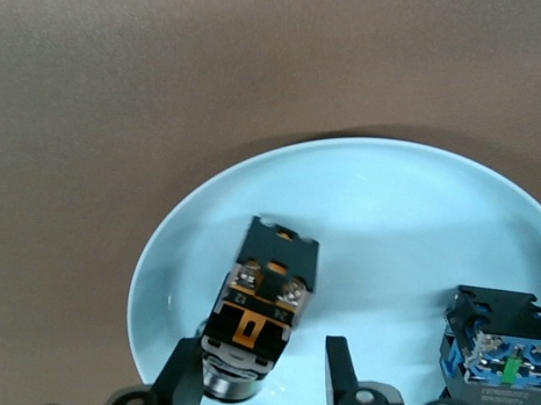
what length is the orange switch
Give it in centimeters. Round it. Tell me briefly.
around 7 cm

Estimate how far from the lens the pale blue plate is. Give it in centimeters. Round it. Tell me briefly.
Close to 17 cm.

For my lab report, what is the width of the orange switch, in centimeters? Round it. Tell me briefly.
Something like 3 cm.

the depth at the orange switch, in centimeters? Round it. Answer in a sentence.
It's 16 cm away.

